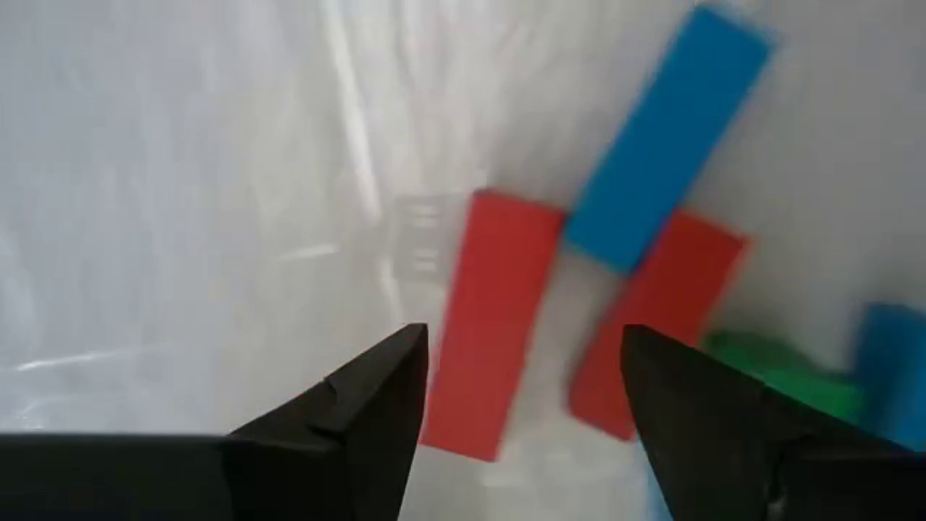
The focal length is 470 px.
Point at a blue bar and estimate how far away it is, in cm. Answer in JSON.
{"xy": [715, 58], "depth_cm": 12.4}
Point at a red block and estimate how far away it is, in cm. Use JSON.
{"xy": [512, 226], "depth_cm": 13.9}
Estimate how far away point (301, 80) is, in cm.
15.5
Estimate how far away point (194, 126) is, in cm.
16.2
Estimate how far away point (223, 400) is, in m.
0.185
